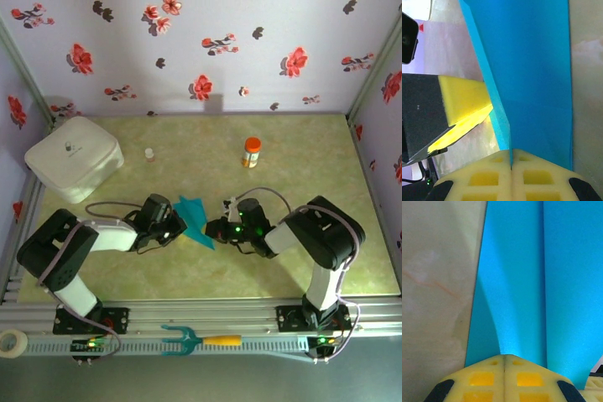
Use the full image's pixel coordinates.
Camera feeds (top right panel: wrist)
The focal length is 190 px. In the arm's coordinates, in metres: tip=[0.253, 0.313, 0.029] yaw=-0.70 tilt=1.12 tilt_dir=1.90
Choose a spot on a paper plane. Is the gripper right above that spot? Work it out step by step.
Paper plane: at (530, 51)
Spot straight below the gripper: (539, 152)
Offset right in the picture ≈ 0.005 m (measured parallel to the ground, though from here the point appears left of the landing spot)
Offset up in the picture ≈ 0.053 m
Picture right, in the arm's axes = (cos(yaw), sin(yaw)) = (cos(-0.70), sin(-0.70)) = (0.765, -0.644)
Picture up, in the arm's axes = (-sin(yaw), cos(yaw)) = (0.644, 0.765)
Move = offset right × picture right + offset up × picture up = 0.005 × (0.765, -0.644) + 0.053 × (0.644, 0.765) = (0.038, 0.037) m
Goal = tip + move = (0.253, 0.313) + (0.038, 0.037) = (0.291, 0.350) m
Length of the move = √(0.038² + 0.037²) = 0.053 m
Lined up (within 0.02 m)? 0.053 ≥ 0.02, so no
